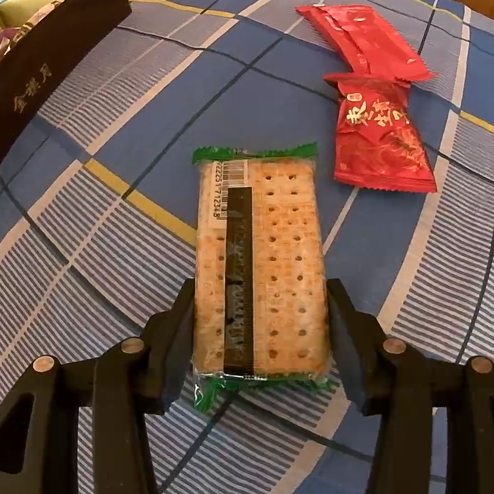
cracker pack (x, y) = (x=260, y=265)
